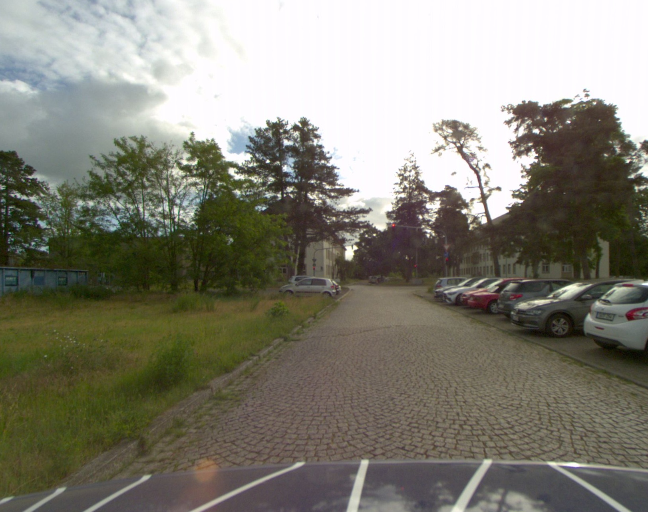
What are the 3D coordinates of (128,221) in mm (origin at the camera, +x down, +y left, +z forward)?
(-1845, 10597, 21791)

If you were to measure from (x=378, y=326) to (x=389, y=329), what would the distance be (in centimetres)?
87

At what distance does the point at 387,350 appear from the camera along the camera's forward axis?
8.11 m

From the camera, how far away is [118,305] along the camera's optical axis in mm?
18666

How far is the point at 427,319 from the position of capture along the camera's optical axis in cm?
1408

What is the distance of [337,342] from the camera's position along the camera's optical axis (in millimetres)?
9012

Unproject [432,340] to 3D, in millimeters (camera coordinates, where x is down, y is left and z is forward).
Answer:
(2234, -2944, 9258)

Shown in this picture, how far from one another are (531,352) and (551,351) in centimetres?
42

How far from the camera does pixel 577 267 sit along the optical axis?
109ft

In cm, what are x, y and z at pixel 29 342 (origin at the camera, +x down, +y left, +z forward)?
(212, 699, 961)

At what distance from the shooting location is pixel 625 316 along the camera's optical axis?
5921 mm

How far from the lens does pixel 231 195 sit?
945 inches

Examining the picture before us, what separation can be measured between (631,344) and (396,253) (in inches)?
2330

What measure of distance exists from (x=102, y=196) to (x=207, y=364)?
20.4 metres

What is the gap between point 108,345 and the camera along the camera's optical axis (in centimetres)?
914

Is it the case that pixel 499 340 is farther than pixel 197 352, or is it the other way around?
pixel 499 340

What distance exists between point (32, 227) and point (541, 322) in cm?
6306

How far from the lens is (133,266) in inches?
864

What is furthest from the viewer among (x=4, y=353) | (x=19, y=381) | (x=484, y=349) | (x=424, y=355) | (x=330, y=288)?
(x=330, y=288)

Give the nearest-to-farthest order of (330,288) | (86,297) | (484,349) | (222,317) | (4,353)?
(484,349)
(4,353)
(222,317)
(86,297)
(330,288)

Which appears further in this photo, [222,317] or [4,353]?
[222,317]

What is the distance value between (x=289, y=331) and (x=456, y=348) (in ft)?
15.0

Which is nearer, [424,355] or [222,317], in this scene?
[424,355]
